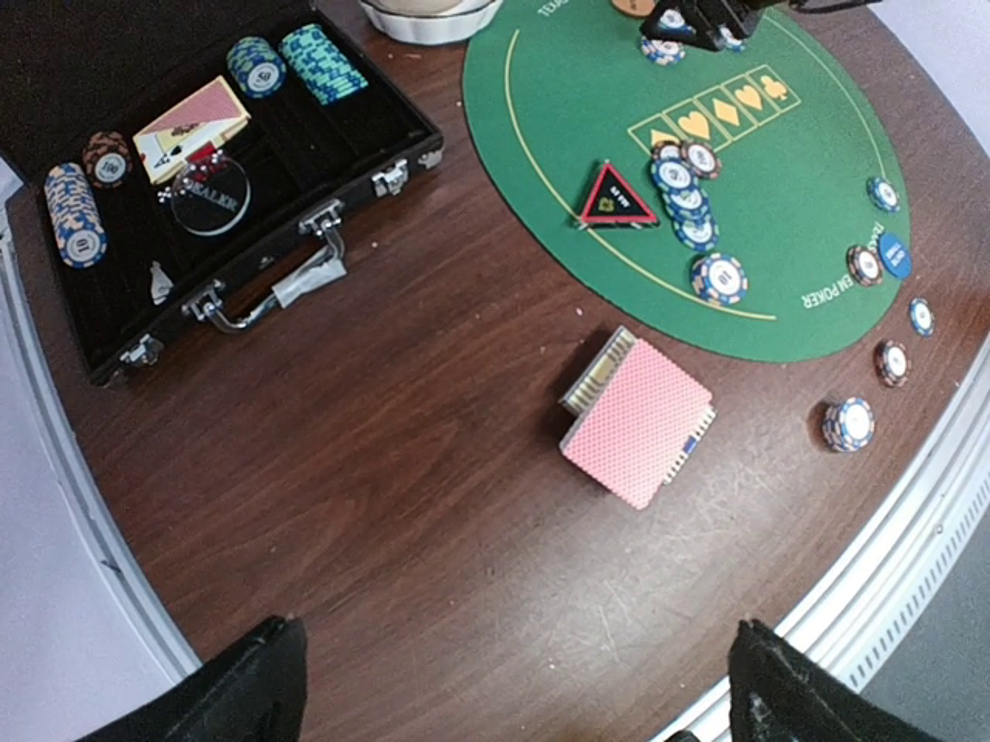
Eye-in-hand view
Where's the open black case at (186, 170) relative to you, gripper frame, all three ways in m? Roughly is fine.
left 0.24 metres, up 0.10 metres, forward 0.29 metres

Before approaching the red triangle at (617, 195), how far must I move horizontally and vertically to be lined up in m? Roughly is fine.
right 0.08 metres, up 0.07 metres

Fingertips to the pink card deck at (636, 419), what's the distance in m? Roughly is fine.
about 0.24 metres

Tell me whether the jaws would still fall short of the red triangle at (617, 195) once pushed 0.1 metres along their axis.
yes

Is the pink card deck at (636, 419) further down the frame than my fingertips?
no

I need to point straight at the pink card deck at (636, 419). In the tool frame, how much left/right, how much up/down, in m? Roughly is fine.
right 0.08 metres, down 0.06 metres

